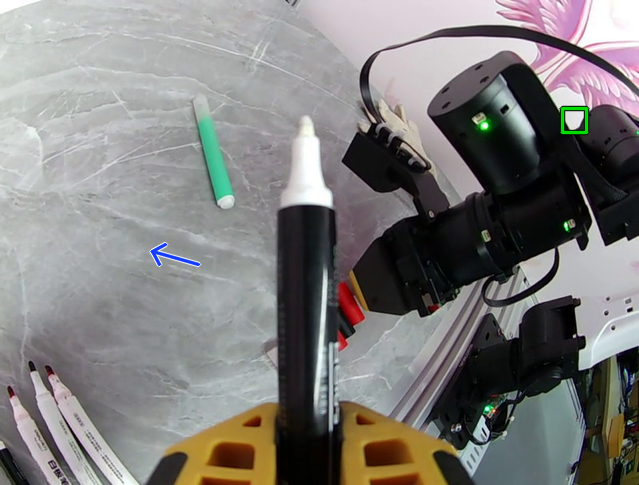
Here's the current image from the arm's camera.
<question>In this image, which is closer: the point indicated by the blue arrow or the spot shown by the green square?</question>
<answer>the point indicated by the blue arrow</answer>
